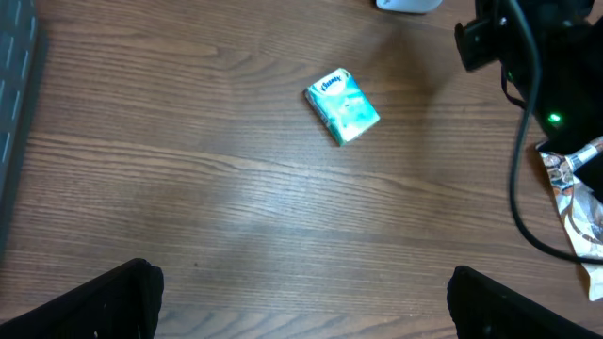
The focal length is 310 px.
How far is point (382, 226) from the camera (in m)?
0.361
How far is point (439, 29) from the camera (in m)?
0.415
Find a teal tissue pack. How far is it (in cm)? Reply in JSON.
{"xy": [335, 97], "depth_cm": 33.7}
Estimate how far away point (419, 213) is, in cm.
37.3
